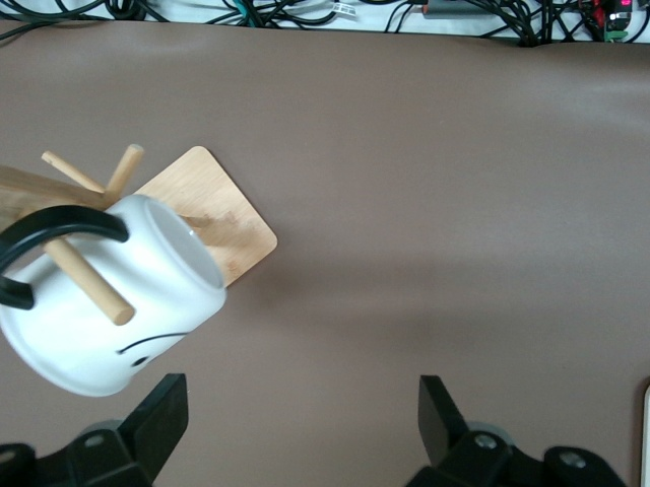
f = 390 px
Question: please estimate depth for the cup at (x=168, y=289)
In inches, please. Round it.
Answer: 8in.

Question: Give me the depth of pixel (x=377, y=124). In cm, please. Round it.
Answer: The camera is 50cm from pixel (x=377, y=124).

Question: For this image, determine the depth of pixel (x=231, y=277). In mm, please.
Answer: Somewhere near 482mm.

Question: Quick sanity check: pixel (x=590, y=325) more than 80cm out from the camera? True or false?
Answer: false

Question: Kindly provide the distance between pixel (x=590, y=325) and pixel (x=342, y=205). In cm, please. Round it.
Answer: I get 36cm.

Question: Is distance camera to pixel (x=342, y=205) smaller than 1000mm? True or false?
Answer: true

